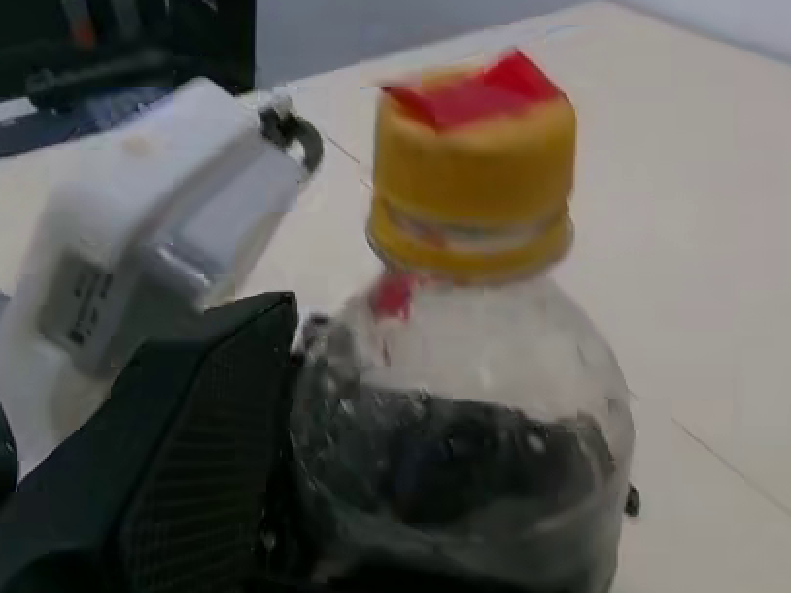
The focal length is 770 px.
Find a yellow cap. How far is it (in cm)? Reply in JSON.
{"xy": [471, 172], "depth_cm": 9.1}
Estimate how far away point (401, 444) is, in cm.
11.2
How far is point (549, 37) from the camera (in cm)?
75.1
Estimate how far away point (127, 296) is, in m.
0.109
